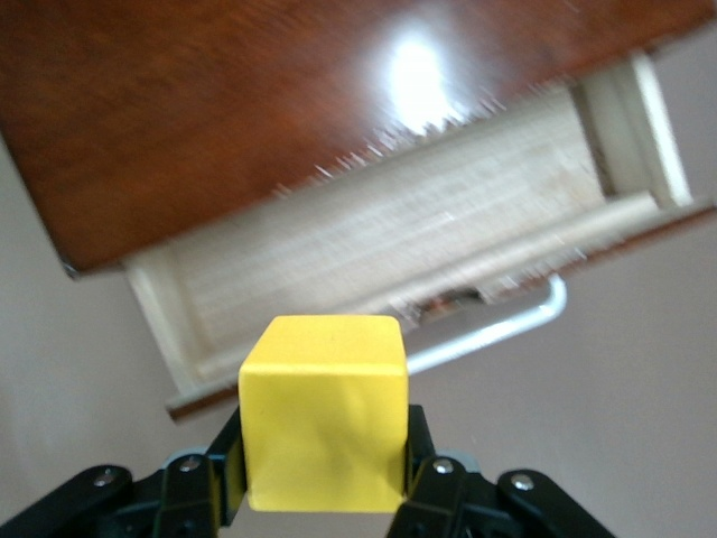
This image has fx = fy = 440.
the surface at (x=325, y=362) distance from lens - 0.127 meters
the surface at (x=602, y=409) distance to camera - 0.447 meters
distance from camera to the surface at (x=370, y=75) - 0.206 meters
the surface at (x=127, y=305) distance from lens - 0.413 meters
